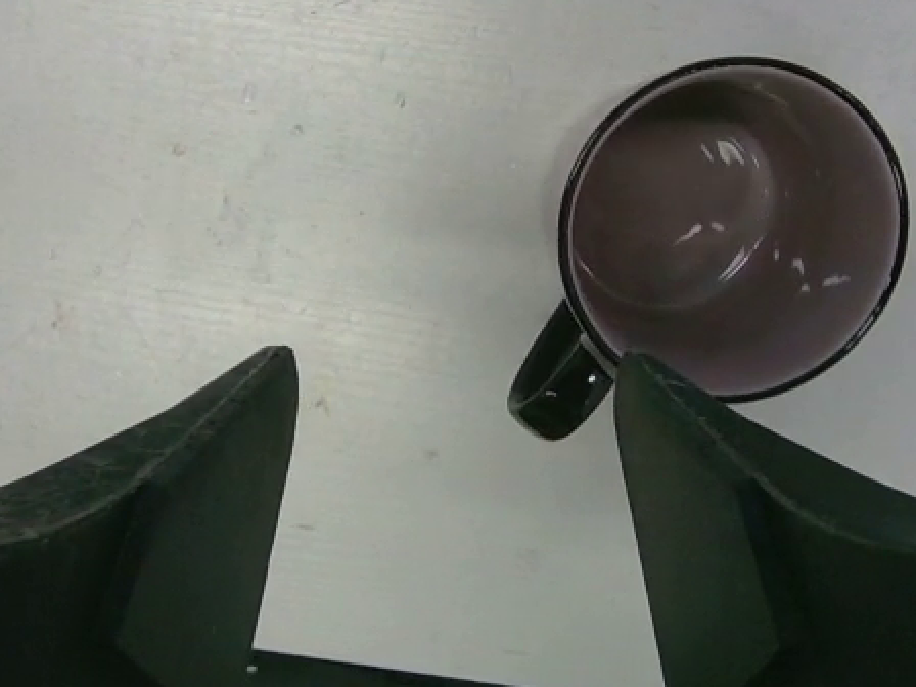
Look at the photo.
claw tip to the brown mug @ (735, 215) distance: 0.153 m
